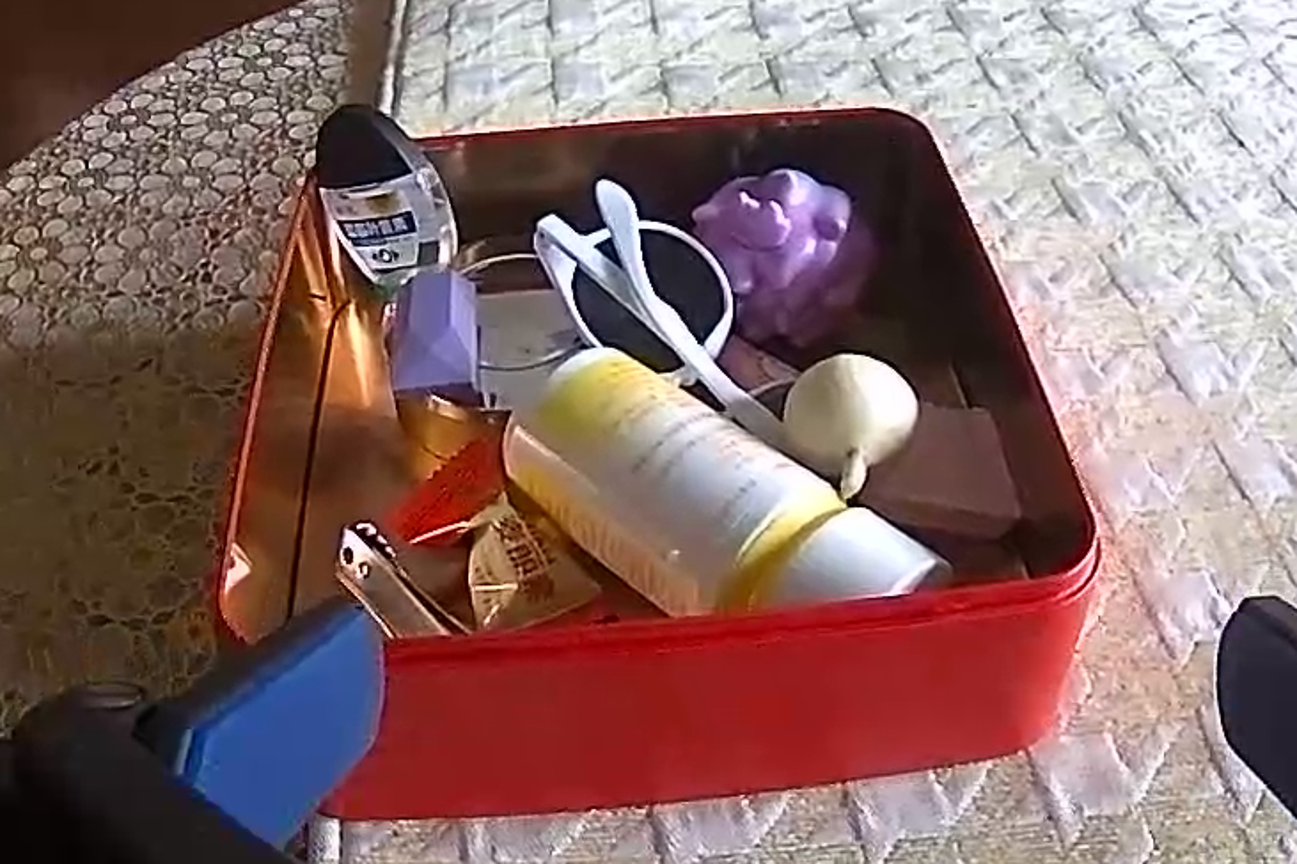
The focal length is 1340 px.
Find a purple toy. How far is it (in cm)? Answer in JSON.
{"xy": [792, 243], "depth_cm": 35.9}
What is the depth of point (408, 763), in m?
0.259
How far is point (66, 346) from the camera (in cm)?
39.7
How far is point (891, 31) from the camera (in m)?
0.564
